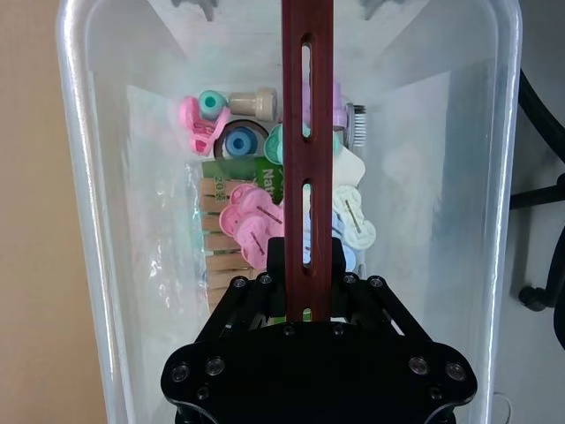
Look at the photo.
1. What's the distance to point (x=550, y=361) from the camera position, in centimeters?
104.6 cm
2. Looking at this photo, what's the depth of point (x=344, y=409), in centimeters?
9.7 cm
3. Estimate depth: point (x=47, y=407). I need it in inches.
16.3 in
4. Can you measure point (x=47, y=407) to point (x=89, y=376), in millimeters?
67 mm
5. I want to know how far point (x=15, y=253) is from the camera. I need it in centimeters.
37.7 cm
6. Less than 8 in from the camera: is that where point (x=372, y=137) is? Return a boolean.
false
